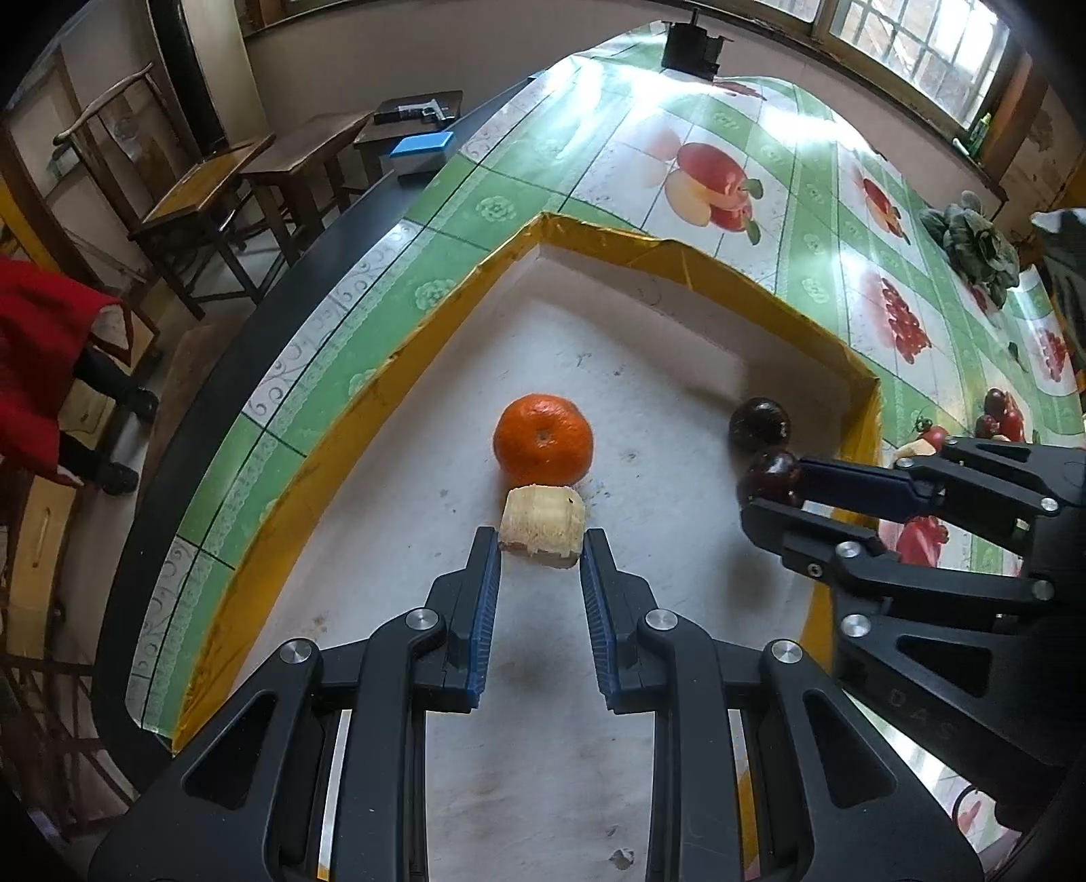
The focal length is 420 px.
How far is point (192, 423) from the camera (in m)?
0.168
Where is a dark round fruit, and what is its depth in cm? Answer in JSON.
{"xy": [759, 424], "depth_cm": 16.0}
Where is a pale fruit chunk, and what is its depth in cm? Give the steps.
Position in the image: (541, 519)
Edge pixels: (502, 516), (583, 531)
Apparent size = √((583 - 502)² + (531 - 516)²) = 82 px
True size ≈ 2.3 cm
Distance = focal length · true size / apparent size = 420 · 2.3 / 82 = 11.8 cm
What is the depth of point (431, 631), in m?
0.075
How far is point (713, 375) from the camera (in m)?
0.188
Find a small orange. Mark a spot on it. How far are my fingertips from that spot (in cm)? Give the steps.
Where the fingertips would meet: pixel (537, 552), depth ≈ 13.1 cm
Small orange: pixel (541, 436), depth ≈ 13.9 cm
Ahead = object depth - fingertip depth = 13.9 - 13.1 = 0.8 cm
Right of the fingertips ≈ 0.1 cm
Down from the fingertips ≈ -3.7 cm
Straight-line distance = √(ahead² + right² + down²) = √(0.8² + 0.1² + (-3.7)²) = 3.8 cm
